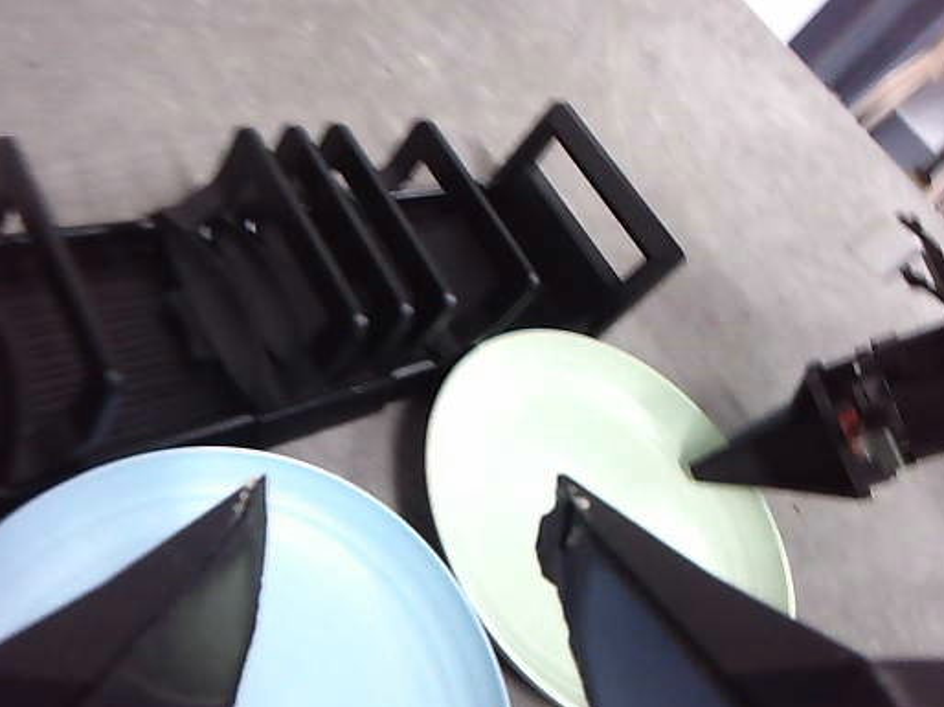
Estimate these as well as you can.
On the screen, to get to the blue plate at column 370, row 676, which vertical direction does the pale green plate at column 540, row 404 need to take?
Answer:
Down
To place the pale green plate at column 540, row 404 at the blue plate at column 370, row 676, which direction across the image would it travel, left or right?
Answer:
Left
